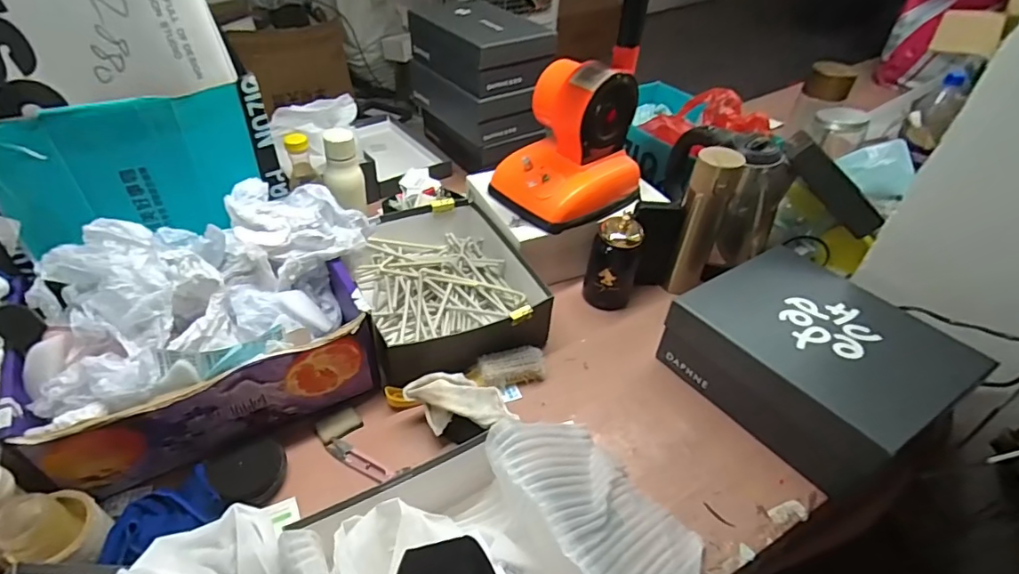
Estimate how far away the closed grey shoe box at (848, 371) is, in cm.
73.1
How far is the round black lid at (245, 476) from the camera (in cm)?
66.3
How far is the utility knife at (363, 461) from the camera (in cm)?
68.6
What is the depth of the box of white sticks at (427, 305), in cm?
86.8
